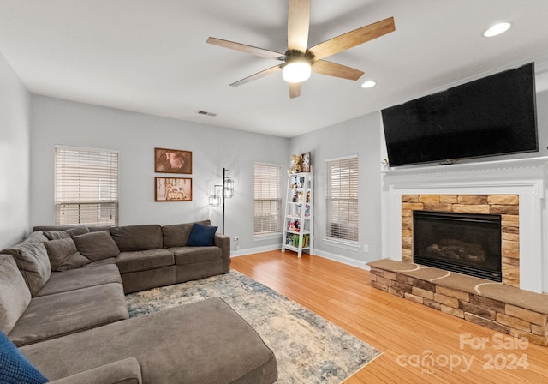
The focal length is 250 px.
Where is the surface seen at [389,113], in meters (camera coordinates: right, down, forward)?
(1.65, -1.12, 3.64)

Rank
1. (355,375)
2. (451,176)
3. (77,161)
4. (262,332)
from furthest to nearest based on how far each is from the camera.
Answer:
(77,161)
(451,176)
(262,332)
(355,375)

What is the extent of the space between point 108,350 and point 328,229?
4.44 metres

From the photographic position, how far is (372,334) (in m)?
2.40

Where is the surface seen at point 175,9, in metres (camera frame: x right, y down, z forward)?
(-0.76, -1.40, 1.97)

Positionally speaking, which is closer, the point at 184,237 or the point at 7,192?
the point at 7,192

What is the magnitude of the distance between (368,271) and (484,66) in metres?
3.25

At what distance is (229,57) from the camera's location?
2625 millimetres

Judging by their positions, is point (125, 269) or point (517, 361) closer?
point (517, 361)

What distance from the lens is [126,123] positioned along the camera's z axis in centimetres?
432

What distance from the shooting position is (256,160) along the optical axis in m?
5.78

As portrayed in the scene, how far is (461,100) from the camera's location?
9.62ft

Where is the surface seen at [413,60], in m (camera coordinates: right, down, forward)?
(1.47, -1.38, 2.68)

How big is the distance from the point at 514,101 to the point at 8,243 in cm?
554

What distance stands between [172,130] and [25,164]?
2118 millimetres

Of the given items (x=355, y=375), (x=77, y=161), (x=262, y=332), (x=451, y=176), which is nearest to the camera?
(x=355, y=375)

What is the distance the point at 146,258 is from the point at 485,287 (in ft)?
13.4

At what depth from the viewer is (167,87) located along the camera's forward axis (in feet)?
11.0

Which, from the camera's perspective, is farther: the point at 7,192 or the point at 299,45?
the point at 7,192

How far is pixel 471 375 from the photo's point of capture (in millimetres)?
1877

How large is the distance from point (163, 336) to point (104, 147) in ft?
12.1

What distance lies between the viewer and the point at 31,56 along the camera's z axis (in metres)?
2.61

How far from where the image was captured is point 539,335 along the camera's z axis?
2193 millimetres
